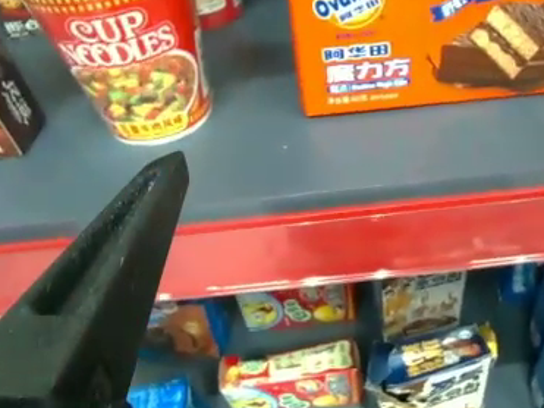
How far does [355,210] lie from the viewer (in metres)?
0.27

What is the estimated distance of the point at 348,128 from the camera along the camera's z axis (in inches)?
12.10

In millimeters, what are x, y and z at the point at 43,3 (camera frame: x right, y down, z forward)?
(-120, -106, 264)

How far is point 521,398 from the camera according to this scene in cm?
62.0

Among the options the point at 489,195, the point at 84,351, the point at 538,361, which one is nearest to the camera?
the point at 84,351

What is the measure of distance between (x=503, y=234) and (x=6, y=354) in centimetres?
24.8

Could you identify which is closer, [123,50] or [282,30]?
[123,50]

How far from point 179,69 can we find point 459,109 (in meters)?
0.18

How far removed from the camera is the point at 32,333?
0.258 feet

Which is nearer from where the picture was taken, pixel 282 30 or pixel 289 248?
pixel 289 248

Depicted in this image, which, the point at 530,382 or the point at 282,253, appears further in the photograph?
the point at 530,382

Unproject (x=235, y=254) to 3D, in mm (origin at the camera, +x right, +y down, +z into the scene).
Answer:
(-20, 29, 281)

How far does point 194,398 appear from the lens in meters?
0.66

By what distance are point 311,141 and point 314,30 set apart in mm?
68

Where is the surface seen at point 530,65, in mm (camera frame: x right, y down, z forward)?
(170, -92, 290)

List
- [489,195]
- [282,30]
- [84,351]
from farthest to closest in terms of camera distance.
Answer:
[282,30]
[489,195]
[84,351]

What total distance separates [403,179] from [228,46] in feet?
0.78

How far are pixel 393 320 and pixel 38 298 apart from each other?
2.199 ft

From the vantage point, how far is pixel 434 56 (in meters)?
0.29

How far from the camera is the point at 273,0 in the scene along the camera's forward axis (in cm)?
48.2

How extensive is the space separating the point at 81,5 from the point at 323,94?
0.15 m

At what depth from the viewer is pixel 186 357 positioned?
2.444ft

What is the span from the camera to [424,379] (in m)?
0.49
